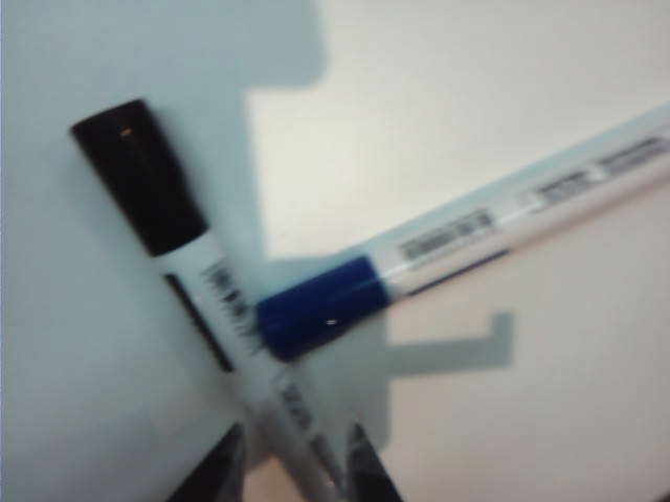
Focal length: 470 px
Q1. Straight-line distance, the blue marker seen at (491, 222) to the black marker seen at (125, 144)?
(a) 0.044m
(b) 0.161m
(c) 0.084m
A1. (c)

